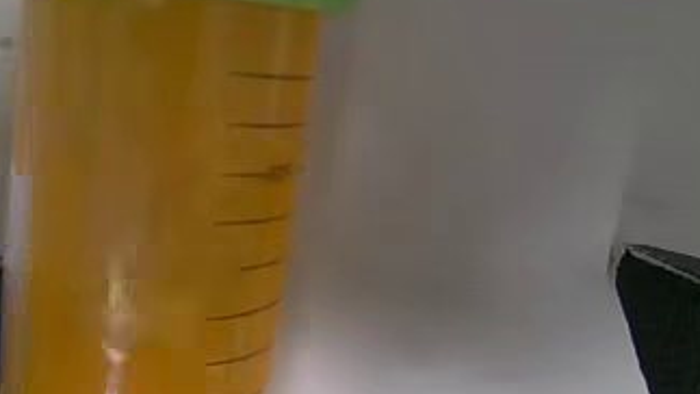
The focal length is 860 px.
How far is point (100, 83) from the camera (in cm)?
7.3
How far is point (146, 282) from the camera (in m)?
0.078
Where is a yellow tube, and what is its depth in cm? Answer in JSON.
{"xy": [161, 102], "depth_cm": 7.3}
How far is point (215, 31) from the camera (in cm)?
7.3
